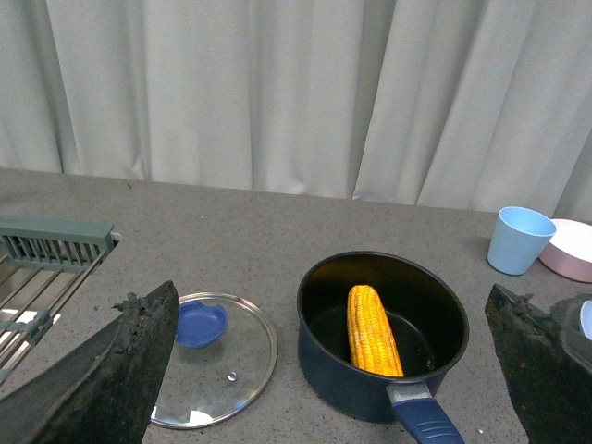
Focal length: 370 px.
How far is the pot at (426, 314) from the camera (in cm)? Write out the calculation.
True size ≈ 17.7 cm
Edges: (377, 422), (386, 254)
Apparent size = √((386 − 377)² + (422 − 254)²) = 168 px
Distance = focal length × true size / apparent size = 370 × 17.7 / 168 = 39.0 cm
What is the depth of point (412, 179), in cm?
69.6
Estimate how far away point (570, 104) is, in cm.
59.3
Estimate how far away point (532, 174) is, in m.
0.664
